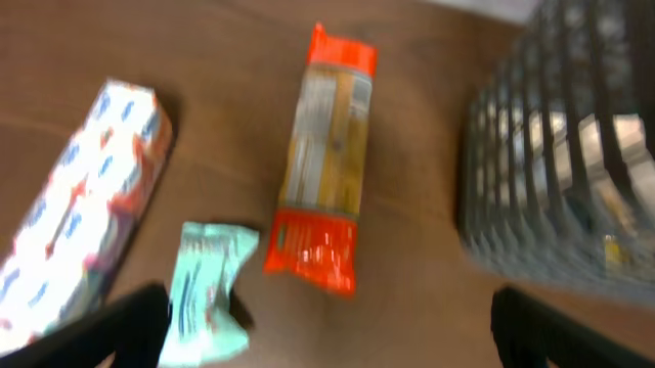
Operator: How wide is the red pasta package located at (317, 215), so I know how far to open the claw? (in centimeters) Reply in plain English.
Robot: The red pasta package located at (317, 215): about 8.5cm.
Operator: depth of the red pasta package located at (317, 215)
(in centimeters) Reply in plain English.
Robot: That's 33.6cm.
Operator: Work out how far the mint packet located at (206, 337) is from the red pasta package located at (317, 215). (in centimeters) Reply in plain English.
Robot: Estimated: 14.5cm.
